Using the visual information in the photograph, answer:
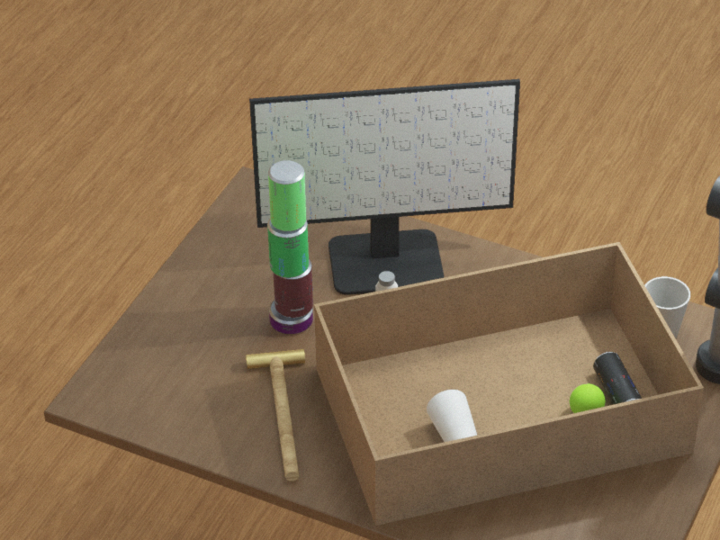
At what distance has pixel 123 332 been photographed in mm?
3759

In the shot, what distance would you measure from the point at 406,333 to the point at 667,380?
497 mm

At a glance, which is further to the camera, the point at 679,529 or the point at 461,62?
the point at 461,62

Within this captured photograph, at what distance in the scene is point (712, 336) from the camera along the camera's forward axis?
360.7 cm

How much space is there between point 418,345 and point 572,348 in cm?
29.4

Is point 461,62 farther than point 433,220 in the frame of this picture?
Yes

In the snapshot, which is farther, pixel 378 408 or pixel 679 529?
pixel 378 408

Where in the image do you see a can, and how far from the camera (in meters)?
(615, 378), 3.579 meters

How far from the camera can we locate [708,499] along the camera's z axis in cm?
444.1

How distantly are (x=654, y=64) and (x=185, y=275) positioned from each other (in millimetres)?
2238

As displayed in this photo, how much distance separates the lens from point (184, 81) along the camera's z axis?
5623 mm

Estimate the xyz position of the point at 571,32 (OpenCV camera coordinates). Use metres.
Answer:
(0.629, -0.706, 5.778)

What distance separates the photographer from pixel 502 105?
3651 millimetres

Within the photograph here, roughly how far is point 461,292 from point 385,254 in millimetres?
291

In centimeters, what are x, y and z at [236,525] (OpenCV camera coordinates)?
(-28.1, 57.9, 439.9)

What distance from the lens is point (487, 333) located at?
3.74 metres

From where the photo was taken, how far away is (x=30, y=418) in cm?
464.8

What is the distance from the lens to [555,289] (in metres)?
3.71
